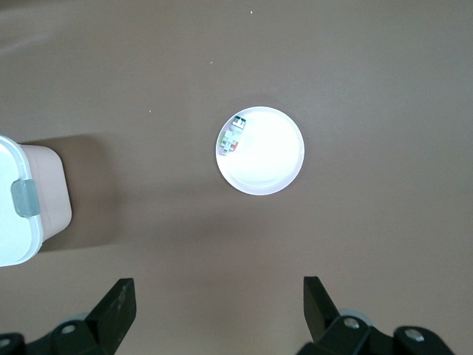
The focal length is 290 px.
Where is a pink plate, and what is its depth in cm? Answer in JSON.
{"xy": [260, 152], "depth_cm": 61.0}
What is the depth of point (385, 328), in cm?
64.5
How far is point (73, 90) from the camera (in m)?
0.624
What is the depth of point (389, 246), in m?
0.621
